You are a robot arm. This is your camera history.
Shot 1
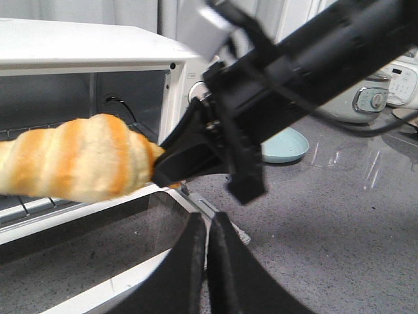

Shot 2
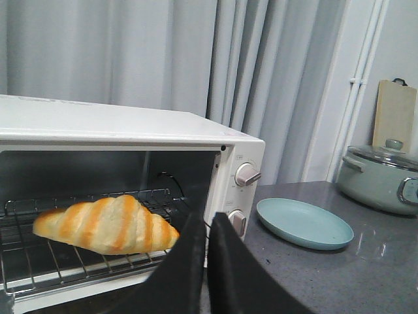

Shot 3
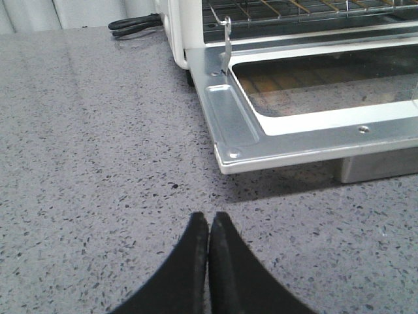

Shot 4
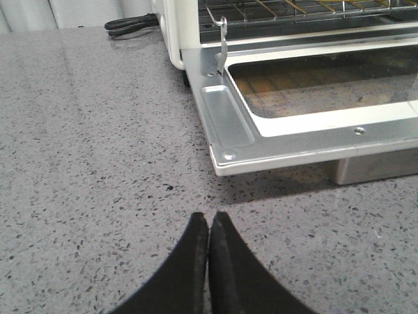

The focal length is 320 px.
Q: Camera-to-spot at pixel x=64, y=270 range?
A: 15.8 centimetres, roughly.
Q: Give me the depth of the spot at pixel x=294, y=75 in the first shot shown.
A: Around 21.4 centimetres.
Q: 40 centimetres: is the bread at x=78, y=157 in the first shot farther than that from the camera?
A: nope
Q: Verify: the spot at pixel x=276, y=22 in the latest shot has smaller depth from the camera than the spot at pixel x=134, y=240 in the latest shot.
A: nope
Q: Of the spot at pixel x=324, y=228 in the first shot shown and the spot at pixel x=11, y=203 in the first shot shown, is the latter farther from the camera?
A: nope
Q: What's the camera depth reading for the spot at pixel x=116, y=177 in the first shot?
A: That's 23.8 centimetres.
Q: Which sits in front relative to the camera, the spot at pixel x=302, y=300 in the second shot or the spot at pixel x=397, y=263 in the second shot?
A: It looks like the spot at pixel x=302, y=300 in the second shot is nearer.
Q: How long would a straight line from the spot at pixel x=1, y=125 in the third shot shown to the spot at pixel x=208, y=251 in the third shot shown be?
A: Straight line: 27.1 centimetres.
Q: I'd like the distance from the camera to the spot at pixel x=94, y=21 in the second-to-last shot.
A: Roughly 55.6 centimetres.
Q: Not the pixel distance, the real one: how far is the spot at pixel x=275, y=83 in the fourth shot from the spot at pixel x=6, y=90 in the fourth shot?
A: ~28.6 centimetres
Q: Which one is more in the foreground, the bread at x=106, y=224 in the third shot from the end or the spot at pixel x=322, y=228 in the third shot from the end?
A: The bread at x=106, y=224 in the third shot from the end, I think.
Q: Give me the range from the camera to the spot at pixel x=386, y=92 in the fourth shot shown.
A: Depth: 26.7 centimetres.
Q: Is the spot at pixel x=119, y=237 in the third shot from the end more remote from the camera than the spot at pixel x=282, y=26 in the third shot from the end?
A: nope
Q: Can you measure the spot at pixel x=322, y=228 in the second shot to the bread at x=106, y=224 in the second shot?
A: 48.5 centimetres or so.
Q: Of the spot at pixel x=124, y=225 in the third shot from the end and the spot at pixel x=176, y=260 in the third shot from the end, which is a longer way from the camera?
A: The spot at pixel x=124, y=225 in the third shot from the end, I'd say.
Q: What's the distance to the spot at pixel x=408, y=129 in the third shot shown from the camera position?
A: 17.8 centimetres or so.
